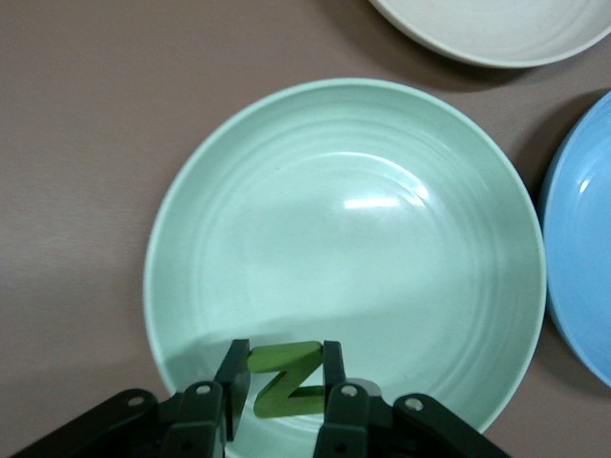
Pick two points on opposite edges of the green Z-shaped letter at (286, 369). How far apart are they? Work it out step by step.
True size ≈ 3.1 cm
Edge pixels: (284, 343), (291, 415)
Apparent size = √((291 - 284)² + (415 - 343)²) = 72 px
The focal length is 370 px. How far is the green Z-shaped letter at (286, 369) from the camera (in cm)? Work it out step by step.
Distance from the camera = focal length × true size / apparent size = 370 × 3.1 / 72 = 15.9 cm
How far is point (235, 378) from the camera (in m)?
0.130
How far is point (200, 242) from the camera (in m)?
0.179
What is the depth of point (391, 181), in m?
0.201
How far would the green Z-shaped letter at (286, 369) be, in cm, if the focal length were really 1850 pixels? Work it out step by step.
Distance from the camera = focal length × true size / apparent size = 1850 × 3.1 / 72 = 79.7 cm
